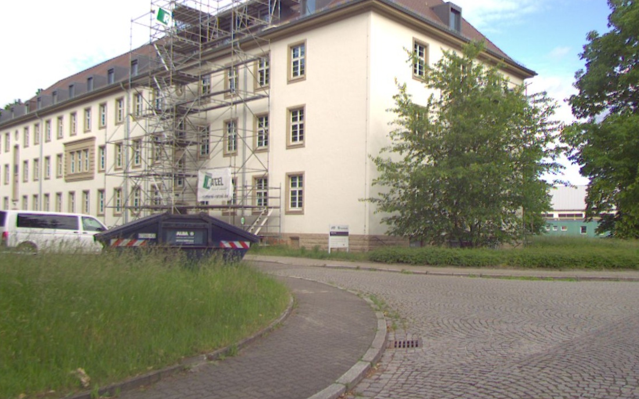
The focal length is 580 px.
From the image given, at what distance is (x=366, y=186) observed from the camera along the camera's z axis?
91.2 feet

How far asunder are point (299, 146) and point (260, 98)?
4.55 m

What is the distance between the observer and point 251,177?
112 ft

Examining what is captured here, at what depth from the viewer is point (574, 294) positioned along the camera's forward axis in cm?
1207

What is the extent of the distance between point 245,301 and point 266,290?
1.54 m

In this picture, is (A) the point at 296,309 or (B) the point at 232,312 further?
(A) the point at 296,309

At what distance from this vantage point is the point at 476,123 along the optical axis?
22.8 metres

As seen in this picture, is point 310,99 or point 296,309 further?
point 310,99

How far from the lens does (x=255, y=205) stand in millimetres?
33827

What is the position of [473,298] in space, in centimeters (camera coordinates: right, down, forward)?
(318, 196, 1176)

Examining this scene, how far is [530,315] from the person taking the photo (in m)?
9.36

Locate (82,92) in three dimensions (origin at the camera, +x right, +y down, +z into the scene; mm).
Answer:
(-19952, -8652, 49448)

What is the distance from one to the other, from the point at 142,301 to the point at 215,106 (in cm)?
3133

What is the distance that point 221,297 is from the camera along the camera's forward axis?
9050mm

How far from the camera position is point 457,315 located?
31.6ft

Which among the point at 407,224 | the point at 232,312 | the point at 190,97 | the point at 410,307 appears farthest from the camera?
the point at 190,97

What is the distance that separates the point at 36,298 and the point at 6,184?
66467mm

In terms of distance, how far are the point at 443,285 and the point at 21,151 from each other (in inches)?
2309

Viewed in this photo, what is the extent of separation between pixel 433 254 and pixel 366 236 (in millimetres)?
6115

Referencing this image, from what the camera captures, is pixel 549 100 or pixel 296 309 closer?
pixel 296 309

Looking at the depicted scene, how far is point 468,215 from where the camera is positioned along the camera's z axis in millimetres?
22908

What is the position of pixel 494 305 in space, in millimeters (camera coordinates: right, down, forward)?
(3252, 1896, 10522)

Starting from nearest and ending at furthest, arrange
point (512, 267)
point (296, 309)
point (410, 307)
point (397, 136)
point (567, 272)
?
point (296, 309)
point (410, 307)
point (567, 272)
point (512, 267)
point (397, 136)
